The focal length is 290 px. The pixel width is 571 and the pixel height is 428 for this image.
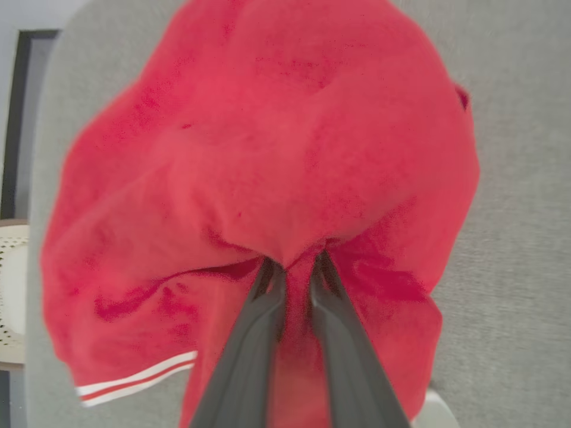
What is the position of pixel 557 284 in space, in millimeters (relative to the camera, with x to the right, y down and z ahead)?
(128, 33, 126)

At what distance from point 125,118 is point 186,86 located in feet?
0.11

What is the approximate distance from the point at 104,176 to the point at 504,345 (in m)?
0.21

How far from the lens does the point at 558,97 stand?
0.421ft

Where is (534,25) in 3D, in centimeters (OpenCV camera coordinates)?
(12.7, -9.6, 13.2)

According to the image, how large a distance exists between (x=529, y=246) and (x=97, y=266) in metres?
0.20

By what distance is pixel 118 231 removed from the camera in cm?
13.1

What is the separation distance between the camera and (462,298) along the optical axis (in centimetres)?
13.5

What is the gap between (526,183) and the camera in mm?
130

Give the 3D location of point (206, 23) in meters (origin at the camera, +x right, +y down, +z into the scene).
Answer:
(-0.038, -0.091, 0.136)

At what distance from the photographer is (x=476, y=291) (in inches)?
5.27

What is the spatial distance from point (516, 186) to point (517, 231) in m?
0.02

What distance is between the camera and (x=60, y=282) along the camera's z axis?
5.47 inches

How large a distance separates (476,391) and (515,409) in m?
0.02

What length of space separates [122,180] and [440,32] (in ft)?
0.58

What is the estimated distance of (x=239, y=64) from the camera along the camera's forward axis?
13.2 centimetres

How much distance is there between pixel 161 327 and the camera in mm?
130

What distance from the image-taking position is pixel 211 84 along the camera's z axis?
13.7cm
